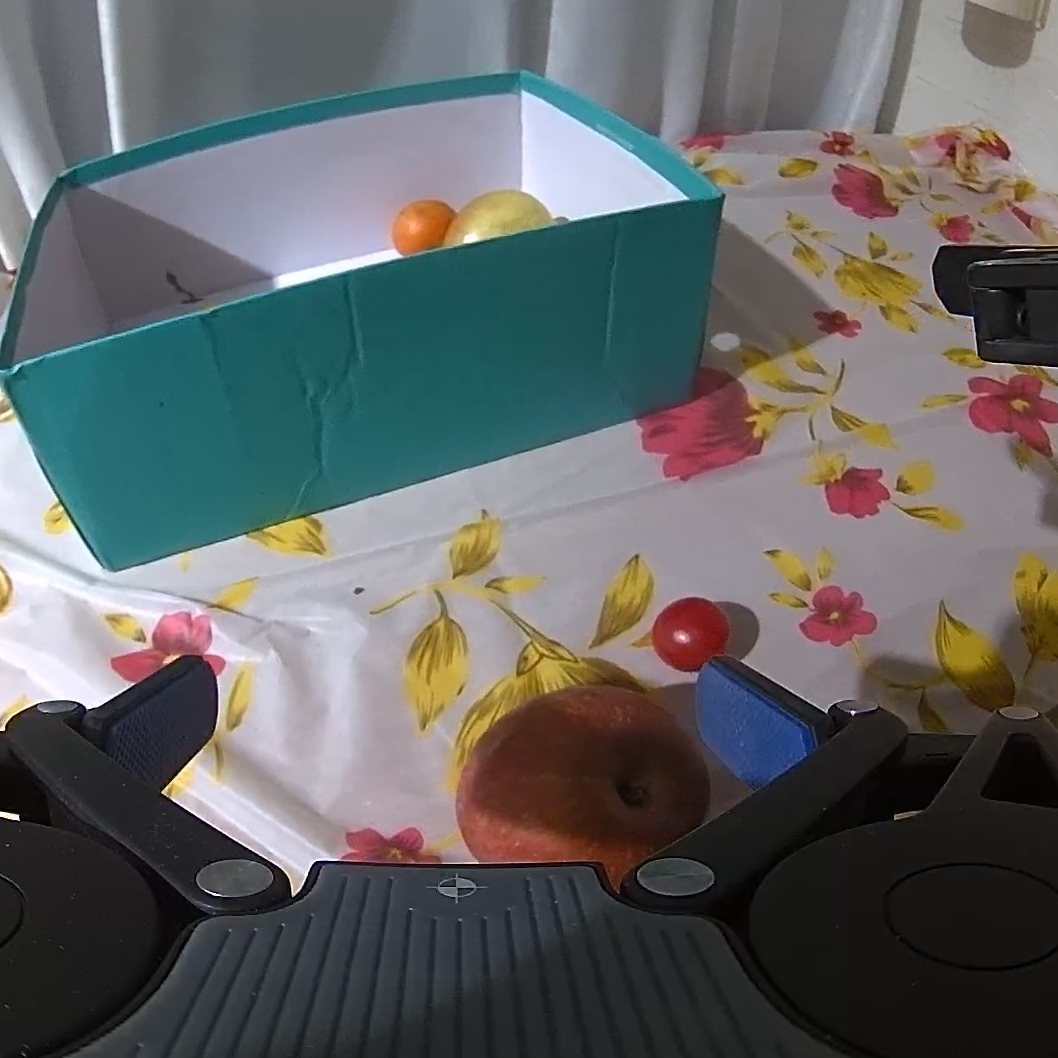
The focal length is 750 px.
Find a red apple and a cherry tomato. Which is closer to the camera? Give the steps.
Red apple: pixel (588, 774), depth ≈ 17.5 cm
Cherry tomato: pixel (688, 630), depth ≈ 24.1 cm
Depths: 17.5 < 24.1
Closer: red apple
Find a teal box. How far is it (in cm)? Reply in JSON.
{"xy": [221, 354], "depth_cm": 24.2}
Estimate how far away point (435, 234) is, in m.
0.418
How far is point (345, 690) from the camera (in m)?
0.254
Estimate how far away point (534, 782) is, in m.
0.172
